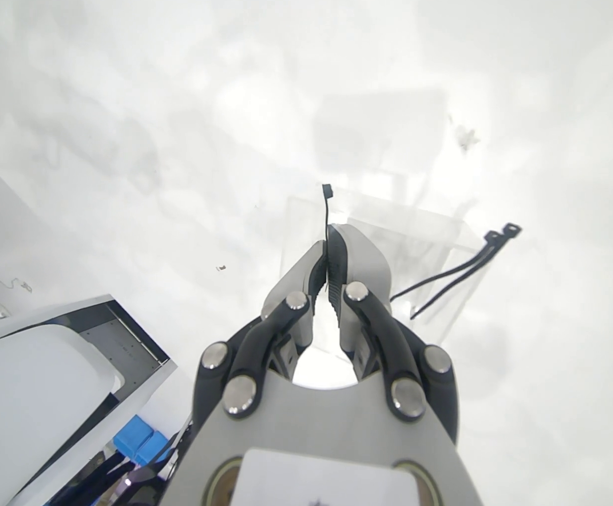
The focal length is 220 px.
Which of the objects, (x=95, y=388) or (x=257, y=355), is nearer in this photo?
(x=257, y=355)

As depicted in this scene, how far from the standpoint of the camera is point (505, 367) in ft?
0.458

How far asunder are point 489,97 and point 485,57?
0.016m

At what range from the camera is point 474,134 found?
0.318ft

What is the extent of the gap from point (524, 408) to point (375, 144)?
203 mm

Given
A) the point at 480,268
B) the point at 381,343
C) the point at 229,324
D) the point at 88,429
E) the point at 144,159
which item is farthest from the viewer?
the point at 88,429

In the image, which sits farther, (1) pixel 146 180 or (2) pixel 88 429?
(2) pixel 88 429

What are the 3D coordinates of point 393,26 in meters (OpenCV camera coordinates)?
(0.041, -0.106, 0.093)

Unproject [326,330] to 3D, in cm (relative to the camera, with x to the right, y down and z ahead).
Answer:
(1.8, 6.5, 19.2)

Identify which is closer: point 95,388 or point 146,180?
point 146,180

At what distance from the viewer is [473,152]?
3.94 inches

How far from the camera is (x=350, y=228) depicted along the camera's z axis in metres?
0.111

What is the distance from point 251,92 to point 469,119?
12.4 cm

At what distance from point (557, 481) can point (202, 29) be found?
397 mm

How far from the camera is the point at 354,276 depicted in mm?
92

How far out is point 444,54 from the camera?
0.090 meters

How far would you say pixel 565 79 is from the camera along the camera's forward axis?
0.077 meters

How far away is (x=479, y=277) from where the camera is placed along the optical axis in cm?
12.3

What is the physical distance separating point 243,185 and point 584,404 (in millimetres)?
266

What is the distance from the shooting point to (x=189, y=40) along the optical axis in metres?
0.137

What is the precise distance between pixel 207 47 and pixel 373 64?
0.104 m

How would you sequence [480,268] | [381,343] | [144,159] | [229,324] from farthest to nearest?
[229,324]
[144,159]
[480,268]
[381,343]

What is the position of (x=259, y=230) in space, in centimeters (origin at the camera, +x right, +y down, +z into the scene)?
(-3.6, -1.8, 17.7)
